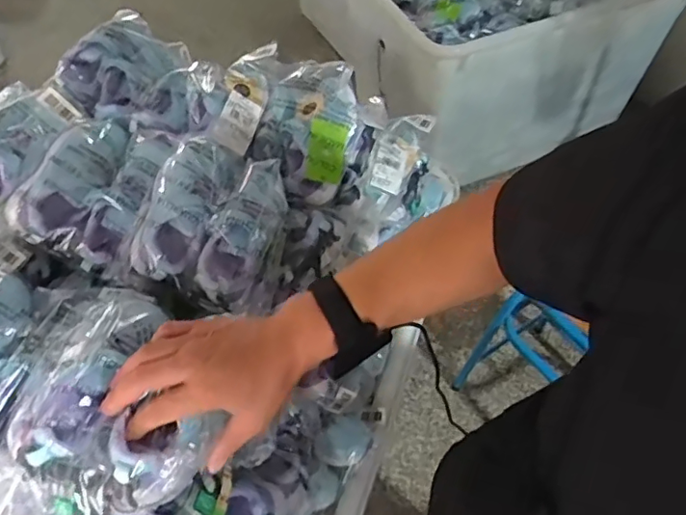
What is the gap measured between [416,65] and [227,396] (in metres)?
1.30

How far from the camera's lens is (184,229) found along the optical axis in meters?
0.62

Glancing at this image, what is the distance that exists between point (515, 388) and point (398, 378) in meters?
0.35

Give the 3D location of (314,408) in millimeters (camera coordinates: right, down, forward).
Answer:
(-39, 208, 765)

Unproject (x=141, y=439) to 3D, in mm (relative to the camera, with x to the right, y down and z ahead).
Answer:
(-168, 151, 460)

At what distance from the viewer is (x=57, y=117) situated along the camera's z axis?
697 millimetres

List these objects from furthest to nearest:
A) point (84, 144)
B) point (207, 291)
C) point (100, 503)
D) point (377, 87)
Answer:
point (377, 87)
point (84, 144)
point (207, 291)
point (100, 503)

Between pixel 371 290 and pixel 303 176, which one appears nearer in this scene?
pixel 371 290

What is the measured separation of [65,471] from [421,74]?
54.88 inches

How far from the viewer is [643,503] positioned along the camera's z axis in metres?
0.34

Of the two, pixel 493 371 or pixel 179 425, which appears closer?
pixel 179 425

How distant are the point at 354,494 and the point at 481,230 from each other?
1.560 ft

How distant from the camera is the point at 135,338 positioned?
530 mm

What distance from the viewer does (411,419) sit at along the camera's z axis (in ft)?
5.03

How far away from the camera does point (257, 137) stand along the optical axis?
0.73m

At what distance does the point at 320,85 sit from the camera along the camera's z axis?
720 millimetres

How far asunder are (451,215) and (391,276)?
7.4 centimetres

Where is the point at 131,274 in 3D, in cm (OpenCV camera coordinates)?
(-24.4, 1.9, 63.6)

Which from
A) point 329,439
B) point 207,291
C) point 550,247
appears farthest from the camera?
point 329,439

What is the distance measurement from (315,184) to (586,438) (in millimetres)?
444

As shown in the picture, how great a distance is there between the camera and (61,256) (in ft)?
2.12

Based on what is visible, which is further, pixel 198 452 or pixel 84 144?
pixel 84 144

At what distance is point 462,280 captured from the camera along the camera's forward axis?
0.49 metres
